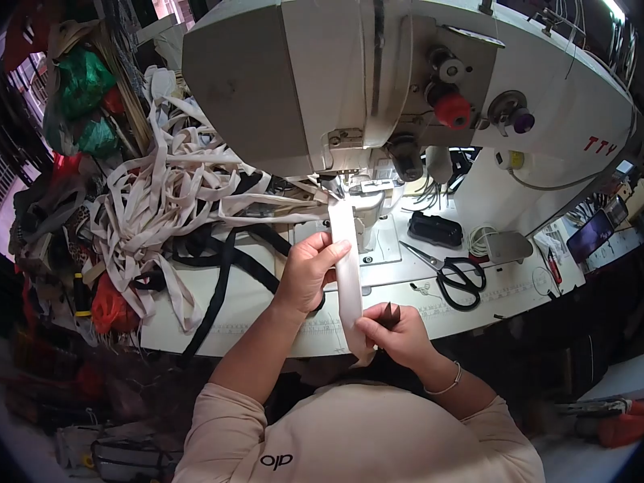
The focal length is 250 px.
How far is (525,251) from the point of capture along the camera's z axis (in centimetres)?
34.1

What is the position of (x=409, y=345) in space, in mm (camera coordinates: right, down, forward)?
(104, 125, 265)

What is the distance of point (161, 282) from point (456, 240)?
25.28 inches

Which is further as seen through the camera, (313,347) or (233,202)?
(233,202)

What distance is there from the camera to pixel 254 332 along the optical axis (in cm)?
29.7

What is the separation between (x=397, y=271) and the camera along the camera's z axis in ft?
1.454

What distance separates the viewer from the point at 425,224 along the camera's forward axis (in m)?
0.462

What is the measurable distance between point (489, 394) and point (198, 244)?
25.37 inches

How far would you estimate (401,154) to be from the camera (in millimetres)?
166

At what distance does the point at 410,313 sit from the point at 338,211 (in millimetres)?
155

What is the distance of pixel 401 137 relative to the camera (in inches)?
6.45

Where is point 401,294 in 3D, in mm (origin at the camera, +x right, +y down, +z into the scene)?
(144, 97, 428)

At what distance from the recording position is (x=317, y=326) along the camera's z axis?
416mm

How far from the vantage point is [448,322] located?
39.3 centimetres

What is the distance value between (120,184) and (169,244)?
265 mm

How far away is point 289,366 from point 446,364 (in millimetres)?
366

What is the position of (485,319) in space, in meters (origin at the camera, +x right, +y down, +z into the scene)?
(0.314, 0.152, 0.384)

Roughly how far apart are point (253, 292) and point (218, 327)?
101 millimetres

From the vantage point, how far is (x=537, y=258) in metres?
0.419
